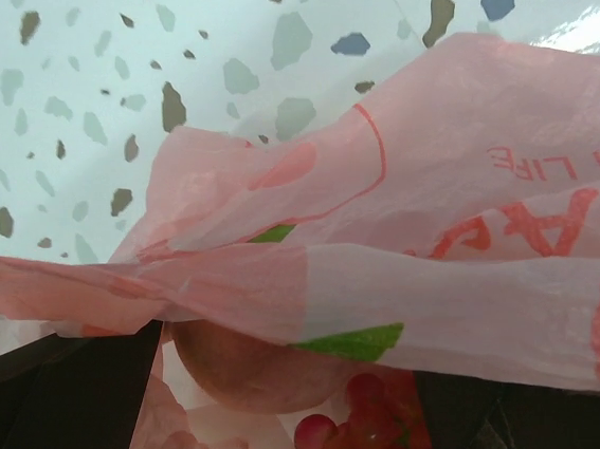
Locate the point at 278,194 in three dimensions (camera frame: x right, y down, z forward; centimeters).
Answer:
(-0.9, -1.2, 17.1)

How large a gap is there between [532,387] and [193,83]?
184 mm

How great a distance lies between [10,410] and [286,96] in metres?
0.151

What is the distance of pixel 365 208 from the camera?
0.525ft

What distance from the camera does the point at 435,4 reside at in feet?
0.521

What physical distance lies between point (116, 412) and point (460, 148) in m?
0.148

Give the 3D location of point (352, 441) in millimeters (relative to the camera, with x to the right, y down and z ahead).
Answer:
(20, 83, 156)

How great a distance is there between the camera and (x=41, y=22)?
0.724 ft

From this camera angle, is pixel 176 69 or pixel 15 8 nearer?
pixel 176 69

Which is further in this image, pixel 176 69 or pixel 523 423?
pixel 176 69

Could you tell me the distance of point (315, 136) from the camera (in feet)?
0.583

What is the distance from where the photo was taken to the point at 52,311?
9.3cm

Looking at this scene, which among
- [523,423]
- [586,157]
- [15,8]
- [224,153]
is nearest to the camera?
[523,423]

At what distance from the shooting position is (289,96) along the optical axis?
0.183 m

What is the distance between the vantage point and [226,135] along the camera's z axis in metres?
0.196

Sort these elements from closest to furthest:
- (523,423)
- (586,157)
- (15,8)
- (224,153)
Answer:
1. (523,423)
2. (586,157)
3. (224,153)
4. (15,8)

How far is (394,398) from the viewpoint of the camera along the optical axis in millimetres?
155

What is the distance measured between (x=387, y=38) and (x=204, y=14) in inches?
3.37

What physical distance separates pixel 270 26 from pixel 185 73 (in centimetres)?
4.7

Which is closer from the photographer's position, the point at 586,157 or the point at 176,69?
the point at 586,157

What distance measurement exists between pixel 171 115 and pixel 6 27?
0.117 metres

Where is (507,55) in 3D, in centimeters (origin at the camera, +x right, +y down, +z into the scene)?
(7.7, -6.3, 15.3)

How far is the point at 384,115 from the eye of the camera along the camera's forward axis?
6.57 inches
